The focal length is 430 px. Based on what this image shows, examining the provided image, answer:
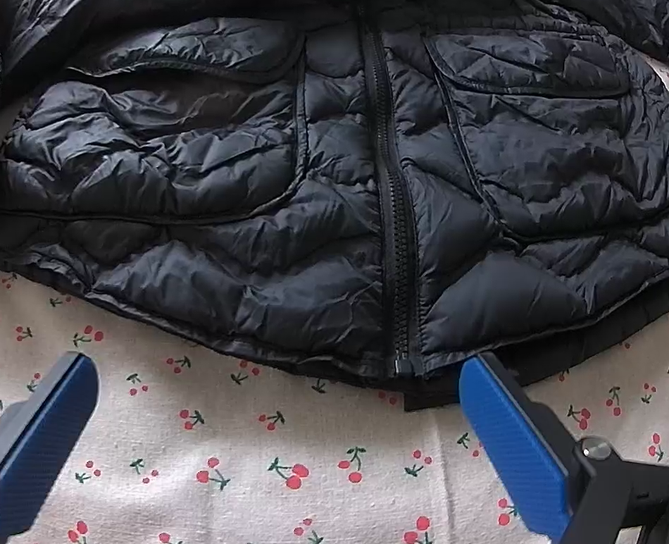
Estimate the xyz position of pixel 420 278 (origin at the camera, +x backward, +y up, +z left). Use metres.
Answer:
(-0.208, -0.003, -0.042)

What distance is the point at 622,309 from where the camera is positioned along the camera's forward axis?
8.30 inches

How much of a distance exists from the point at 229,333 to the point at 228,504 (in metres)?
0.08

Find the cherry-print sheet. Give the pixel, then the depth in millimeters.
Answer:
(259,498), 178 millimeters

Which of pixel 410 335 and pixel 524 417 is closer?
pixel 524 417

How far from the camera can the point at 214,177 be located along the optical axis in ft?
0.70

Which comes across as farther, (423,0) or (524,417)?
(423,0)

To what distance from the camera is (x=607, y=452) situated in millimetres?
74

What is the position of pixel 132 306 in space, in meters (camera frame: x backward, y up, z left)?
(-0.196, -0.018, 0.098)

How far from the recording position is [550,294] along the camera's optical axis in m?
0.20

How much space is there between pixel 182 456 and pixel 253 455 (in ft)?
0.11

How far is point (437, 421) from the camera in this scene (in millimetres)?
198

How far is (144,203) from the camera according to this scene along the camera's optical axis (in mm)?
211

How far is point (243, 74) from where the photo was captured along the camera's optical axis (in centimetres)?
27.1

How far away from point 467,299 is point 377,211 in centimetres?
6.4

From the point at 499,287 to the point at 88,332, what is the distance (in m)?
0.21

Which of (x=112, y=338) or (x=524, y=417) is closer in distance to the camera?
(x=524, y=417)

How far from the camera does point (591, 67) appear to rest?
28.8 cm

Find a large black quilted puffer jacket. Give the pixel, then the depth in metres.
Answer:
[327, 159], 0.236 metres
